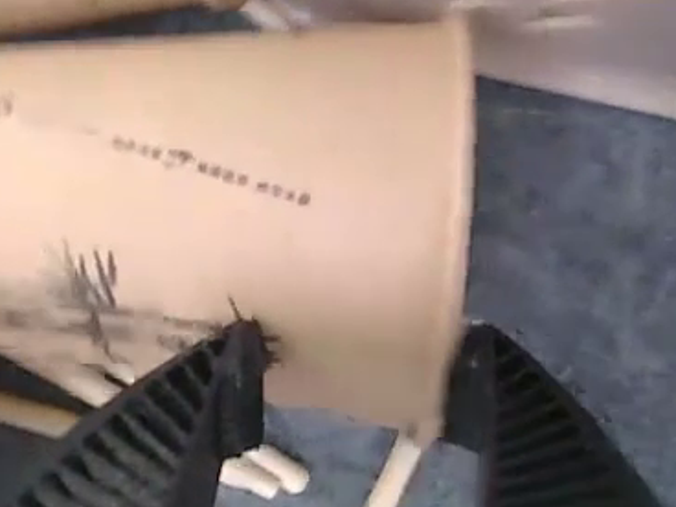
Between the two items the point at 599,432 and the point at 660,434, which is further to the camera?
the point at 660,434

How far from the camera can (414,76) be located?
0.134 meters

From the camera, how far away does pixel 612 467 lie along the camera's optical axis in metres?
0.100

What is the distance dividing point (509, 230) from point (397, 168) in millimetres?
60

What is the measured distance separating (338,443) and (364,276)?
0.061 metres

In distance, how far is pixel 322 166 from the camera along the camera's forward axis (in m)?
0.132

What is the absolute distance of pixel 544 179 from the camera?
182 millimetres

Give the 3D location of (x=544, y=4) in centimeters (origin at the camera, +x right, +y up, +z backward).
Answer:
(3.6, 4.3, -14.3)

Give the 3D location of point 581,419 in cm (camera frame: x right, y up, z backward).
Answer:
(3.1, -2.1, -10.9)

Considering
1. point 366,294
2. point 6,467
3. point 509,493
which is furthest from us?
point 6,467

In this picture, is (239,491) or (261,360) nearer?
(261,360)

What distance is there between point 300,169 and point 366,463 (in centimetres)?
7.6

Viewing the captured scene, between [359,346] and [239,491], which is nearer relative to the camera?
[359,346]

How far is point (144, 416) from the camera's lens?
0.109 metres

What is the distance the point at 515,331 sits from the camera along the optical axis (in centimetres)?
18.1

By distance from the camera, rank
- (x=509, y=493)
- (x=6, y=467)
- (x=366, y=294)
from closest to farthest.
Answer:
(x=509, y=493) < (x=366, y=294) < (x=6, y=467)

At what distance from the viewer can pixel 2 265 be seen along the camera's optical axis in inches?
5.75

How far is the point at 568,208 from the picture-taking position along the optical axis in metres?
0.182

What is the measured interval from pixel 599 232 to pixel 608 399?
3.6 cm

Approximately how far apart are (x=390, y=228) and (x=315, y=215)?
0.012 metres

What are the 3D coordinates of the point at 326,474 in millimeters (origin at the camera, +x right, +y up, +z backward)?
(-3, -47, -179)

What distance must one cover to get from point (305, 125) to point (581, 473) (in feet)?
0.220

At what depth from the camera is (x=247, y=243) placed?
135mm
